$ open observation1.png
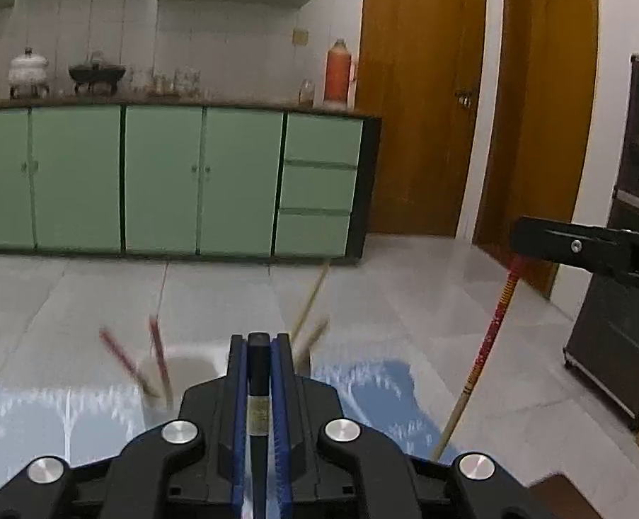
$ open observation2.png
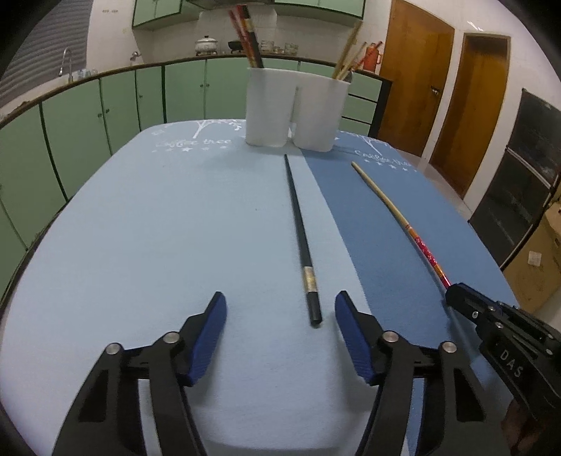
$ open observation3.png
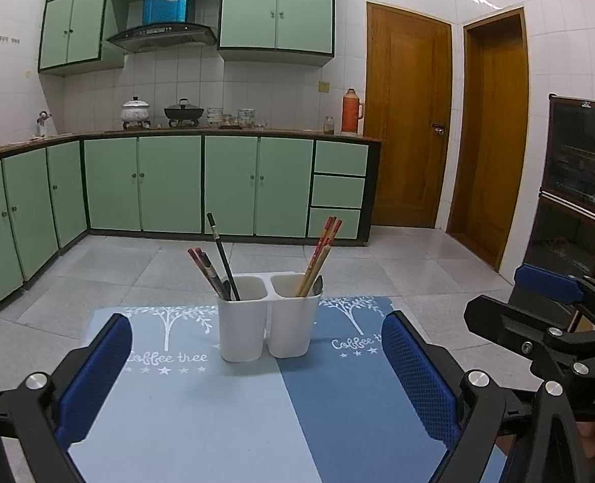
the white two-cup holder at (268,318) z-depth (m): 0.44
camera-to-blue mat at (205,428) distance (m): 0.33
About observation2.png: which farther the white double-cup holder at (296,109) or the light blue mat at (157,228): white double-cup holder
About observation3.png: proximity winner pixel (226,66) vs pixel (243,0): pixel (243,0)
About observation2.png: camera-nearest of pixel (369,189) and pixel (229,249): pixel (229,249)
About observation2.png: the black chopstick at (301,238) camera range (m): 0.17
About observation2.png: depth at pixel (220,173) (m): 0.23
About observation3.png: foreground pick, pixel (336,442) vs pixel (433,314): pixel (336,442)
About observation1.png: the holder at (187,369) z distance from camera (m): 0.37
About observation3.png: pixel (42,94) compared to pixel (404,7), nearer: pixel (42,94)
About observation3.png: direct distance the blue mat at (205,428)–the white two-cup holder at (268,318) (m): 0.18
